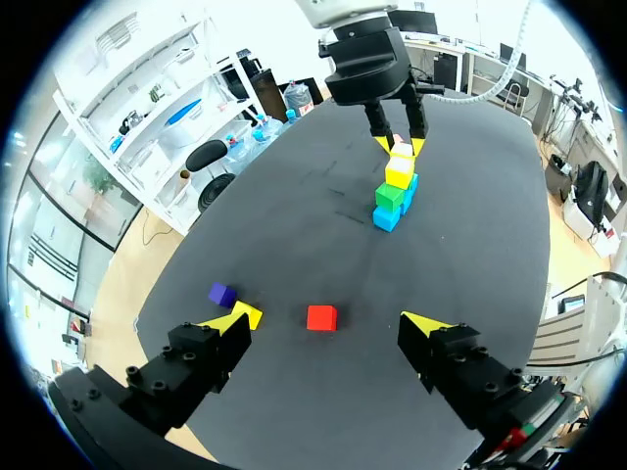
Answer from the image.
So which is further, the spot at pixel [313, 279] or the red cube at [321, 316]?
the spot at pixel [313, 279]
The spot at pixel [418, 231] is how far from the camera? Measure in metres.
~0.286 metres
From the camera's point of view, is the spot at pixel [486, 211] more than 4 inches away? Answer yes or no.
yes
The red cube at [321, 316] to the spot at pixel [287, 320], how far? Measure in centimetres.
~6.4 centimetres
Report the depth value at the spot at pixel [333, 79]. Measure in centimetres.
~14.4 centimetres
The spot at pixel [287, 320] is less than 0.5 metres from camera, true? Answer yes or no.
yes
